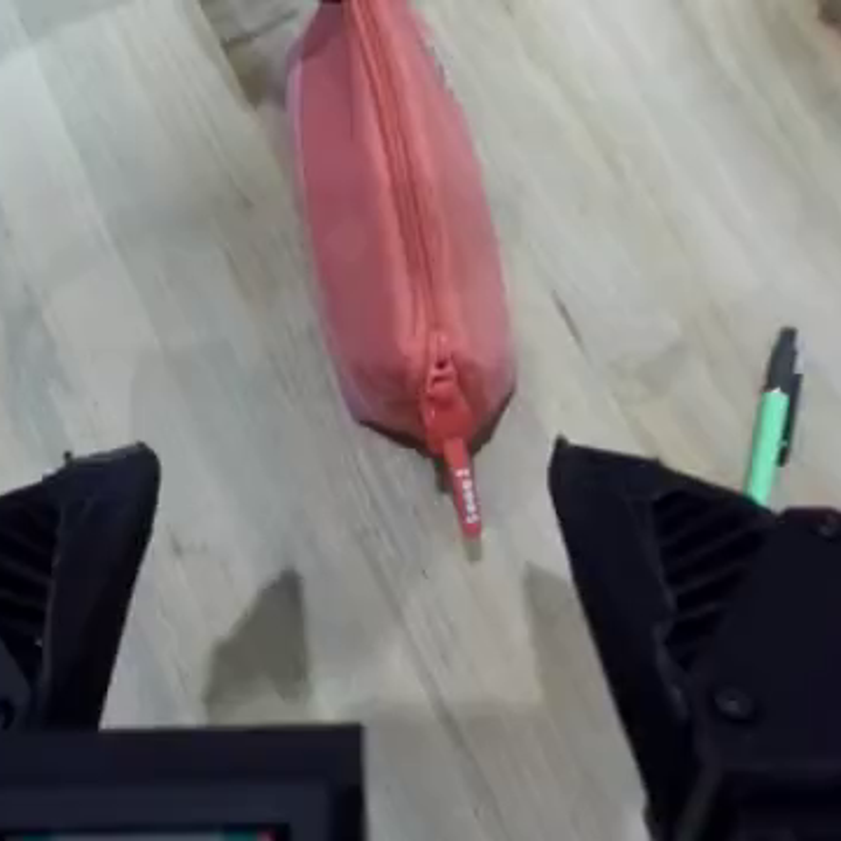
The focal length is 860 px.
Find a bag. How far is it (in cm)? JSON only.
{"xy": [384, 160], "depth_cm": 33.7}
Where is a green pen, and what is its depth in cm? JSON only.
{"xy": [786, 377], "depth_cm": 38.7}
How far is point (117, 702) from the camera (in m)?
0.371
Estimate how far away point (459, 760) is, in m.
0.359
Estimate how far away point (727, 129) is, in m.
0.429
